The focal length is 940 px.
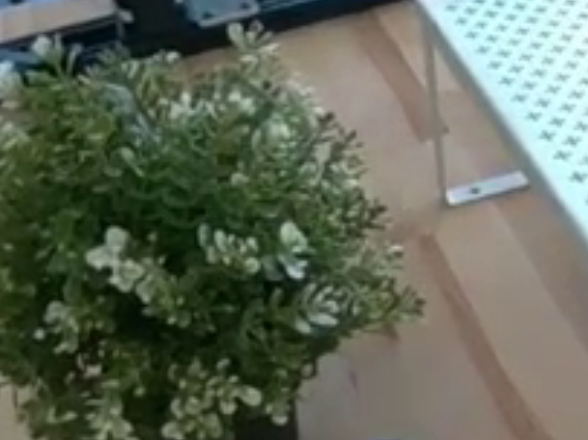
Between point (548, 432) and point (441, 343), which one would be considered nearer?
point (548, 432)

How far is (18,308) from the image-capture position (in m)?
0.345

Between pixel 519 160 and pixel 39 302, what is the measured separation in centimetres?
20.6

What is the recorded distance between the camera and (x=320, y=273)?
333 mm

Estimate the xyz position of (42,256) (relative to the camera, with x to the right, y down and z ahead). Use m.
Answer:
(-0.087, 0.013, 0.336)

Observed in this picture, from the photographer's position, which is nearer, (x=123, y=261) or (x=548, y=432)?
(x=123, y=261)

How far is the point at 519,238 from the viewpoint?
1.848ft

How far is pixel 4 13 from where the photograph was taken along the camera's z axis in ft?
3.082

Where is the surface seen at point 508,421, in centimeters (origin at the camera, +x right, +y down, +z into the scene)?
(10.7, 10.0, 45.9)

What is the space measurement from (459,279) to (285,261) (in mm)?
248

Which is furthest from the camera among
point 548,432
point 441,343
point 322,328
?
point 441,343

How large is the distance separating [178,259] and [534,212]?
31.1 centimetres

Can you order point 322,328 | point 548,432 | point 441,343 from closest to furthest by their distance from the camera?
point 322,328
point 548,432
point 441,343

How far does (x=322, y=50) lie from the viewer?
0.786 m

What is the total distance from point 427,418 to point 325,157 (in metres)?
0.179

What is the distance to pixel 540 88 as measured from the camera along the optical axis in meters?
0.433

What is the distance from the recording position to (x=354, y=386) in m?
0.498

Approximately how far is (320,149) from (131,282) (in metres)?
0.087

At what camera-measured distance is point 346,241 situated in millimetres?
344

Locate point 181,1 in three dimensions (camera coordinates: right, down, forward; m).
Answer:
(-0.088, -0.171, 0.789)

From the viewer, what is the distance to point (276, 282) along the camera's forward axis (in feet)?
1.099

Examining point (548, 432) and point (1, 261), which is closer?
point (1, 261)

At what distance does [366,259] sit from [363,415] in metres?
0.158
